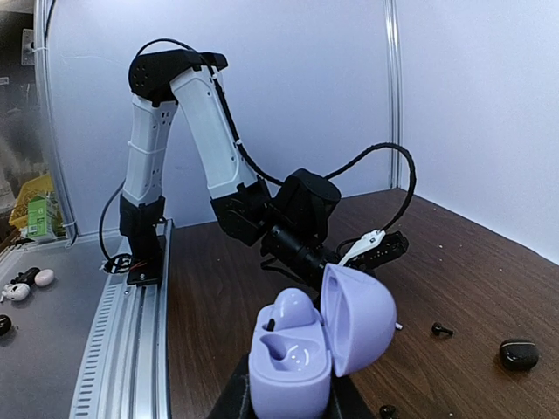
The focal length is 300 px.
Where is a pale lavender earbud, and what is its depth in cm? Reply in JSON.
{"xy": [293, 310], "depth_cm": 8.4}
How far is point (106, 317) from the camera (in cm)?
39.8
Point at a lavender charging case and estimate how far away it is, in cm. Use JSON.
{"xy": [350, 333], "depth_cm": 6.3}
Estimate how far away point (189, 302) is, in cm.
44.4
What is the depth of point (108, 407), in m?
0.245
